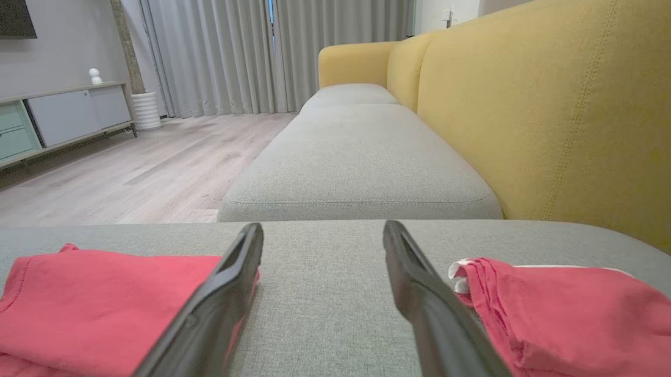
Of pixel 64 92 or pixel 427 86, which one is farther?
pixel 64 92

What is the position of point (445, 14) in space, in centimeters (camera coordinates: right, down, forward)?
(70.8, -112.1, 202.2)

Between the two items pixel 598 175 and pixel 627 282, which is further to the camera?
pixel 598 175

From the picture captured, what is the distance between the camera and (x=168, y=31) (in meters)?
3.343

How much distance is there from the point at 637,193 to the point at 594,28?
25.1cm

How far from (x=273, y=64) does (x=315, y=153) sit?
3.107 metres

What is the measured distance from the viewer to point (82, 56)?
8.201ft

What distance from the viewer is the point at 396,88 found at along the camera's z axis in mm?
1974

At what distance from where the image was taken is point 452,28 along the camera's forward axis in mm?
1162

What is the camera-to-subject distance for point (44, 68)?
2.160 meters

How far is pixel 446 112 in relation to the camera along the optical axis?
1.006 m

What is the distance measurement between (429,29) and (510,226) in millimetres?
2563

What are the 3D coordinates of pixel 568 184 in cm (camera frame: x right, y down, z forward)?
(36.4, -0.6, 48.3)

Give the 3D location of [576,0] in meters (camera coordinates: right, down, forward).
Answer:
(0.369, -0.287, 0.475)

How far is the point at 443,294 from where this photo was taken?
7.4cm

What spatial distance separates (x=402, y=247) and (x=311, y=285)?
0.634 ft

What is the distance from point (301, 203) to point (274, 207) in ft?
0.171

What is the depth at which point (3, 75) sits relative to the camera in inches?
73.15

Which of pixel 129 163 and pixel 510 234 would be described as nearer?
pixel 510 234

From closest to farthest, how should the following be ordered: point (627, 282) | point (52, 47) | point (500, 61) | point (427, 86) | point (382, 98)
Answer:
point (627, 282), point (500, 61), point (427, 86), point (382, 98), point (52, 47)

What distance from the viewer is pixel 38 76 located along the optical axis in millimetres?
2112

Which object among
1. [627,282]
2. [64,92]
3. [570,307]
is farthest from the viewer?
[64,92]

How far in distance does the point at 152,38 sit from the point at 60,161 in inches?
77.00
